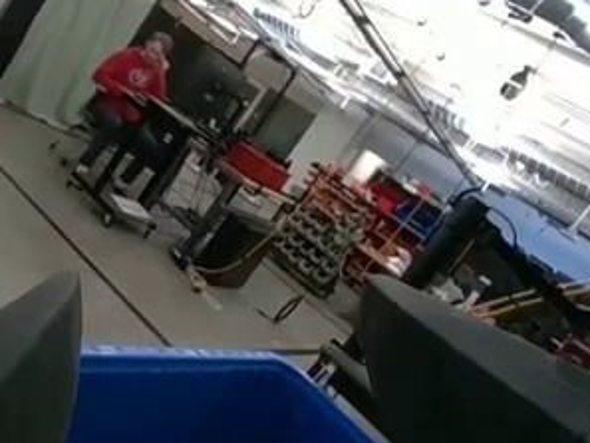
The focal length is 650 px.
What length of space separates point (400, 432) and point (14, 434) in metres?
0.054

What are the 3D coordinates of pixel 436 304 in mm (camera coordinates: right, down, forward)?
(19, 12, 98)

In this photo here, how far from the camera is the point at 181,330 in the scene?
405.3 cm

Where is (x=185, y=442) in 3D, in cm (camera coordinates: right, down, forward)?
(-12.4, 24.7, 72.3)

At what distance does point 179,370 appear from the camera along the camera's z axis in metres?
0.654

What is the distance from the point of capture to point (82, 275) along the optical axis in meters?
3.774

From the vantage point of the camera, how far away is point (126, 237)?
5057mm

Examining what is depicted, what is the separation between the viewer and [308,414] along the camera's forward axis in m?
0.818

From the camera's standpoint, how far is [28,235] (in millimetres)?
3769

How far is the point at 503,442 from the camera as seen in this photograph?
2.96 inches

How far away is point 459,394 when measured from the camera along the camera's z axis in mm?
82

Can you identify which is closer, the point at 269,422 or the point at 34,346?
the point at 34,346

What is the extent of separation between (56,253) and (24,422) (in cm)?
401.3

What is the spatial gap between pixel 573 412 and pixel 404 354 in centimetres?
2.8

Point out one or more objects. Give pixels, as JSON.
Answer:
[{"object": "seated person", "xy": [130, 86]}]

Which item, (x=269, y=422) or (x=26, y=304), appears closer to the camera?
(x=26, y=304)

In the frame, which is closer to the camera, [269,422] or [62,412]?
[62,412]

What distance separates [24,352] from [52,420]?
0.017 meters
